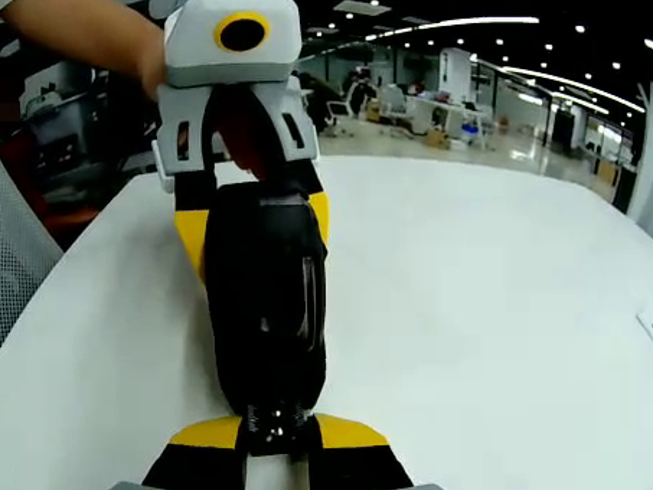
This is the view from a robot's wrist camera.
(1) From where this photo was taken, how far away is the spot at (64,123)? (in cm) Number only.
Solution: 83.4
(2) What distance is the blade hook near (276,430) from the camera at? (in cm) Number only.
Solution: 10.6
(3) What is the distance between the camera and the spot at (355,68)? (in cm) Number only.
Solution: 519.8
(4) Measure the spot at (412,391) to the blade hook near (276,430), straight line. (in cm) Number only.
Solution: 8.0
(5) Is it the spot at (412,391) or the spot at (375,304) that's farther from the camera?
Solution: spot at (375,304)
(6) Depth of the spot at (366,408) from the viewer? (in cm) Number only.
Solution: 13.8
